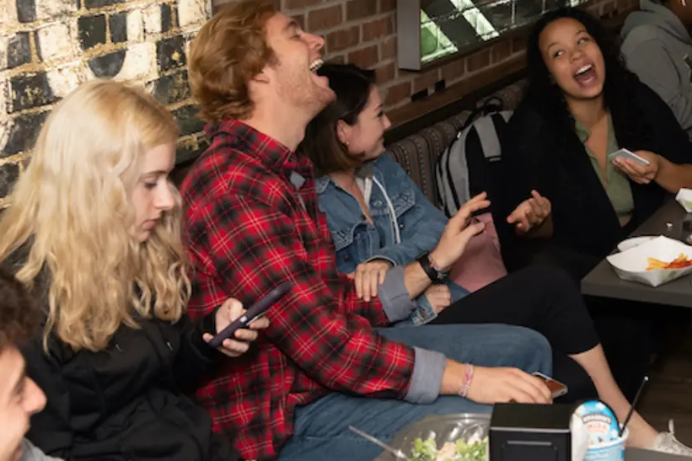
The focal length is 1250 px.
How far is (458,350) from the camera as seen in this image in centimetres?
303

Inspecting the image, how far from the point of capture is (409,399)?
8.83ft

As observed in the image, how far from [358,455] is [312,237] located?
1.72ft

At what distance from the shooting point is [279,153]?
2.77 metres

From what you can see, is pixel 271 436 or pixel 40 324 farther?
pixel 271 436

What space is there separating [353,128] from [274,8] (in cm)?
39

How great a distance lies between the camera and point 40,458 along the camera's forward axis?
1.78m

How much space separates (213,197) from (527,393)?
0.78 meters

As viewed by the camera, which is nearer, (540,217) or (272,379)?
(272,379)

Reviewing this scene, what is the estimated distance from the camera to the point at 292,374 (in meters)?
2.71

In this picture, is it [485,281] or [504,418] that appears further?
[485,281]

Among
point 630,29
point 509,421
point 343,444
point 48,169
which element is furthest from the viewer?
point 630,29

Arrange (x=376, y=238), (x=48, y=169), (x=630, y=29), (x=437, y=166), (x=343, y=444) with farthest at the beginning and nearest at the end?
(x=630, y=29) > (x=437, y=166) > (x=376, y=238) > (x=343, y=444) > (x=48, y=169)

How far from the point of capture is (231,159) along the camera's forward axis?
270cm

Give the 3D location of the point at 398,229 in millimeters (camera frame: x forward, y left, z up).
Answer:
(3411, -143, 2)

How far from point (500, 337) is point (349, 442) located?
58cm

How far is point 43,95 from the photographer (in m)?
2.69

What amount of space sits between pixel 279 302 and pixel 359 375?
23 cm

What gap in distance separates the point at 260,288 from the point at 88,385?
0.51 meters

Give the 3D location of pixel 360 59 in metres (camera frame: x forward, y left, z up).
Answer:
(3.97, -0.05, 0.54)

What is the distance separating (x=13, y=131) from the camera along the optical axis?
2.63 m

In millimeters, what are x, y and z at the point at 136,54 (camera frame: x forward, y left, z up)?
(2935, 485, 410)

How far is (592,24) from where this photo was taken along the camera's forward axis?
13.4ft
